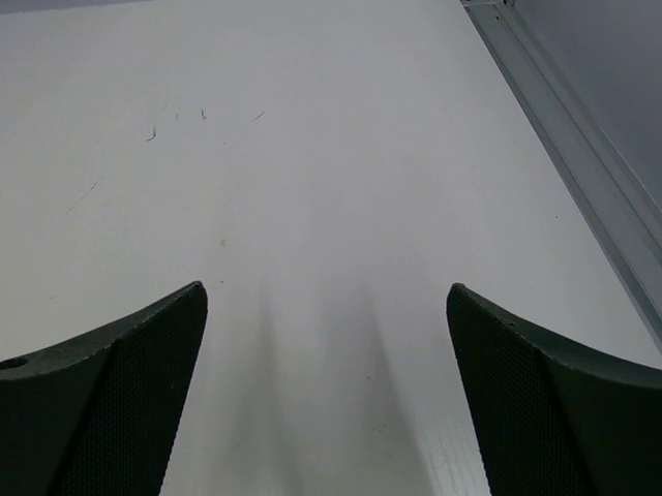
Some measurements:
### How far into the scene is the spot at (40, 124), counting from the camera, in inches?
12.9 inches

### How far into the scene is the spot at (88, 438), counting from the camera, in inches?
3.1 inches

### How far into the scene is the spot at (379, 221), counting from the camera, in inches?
10.9 inches

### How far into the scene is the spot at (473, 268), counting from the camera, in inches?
10.1 inches

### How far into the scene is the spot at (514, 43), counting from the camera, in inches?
16.2 inches

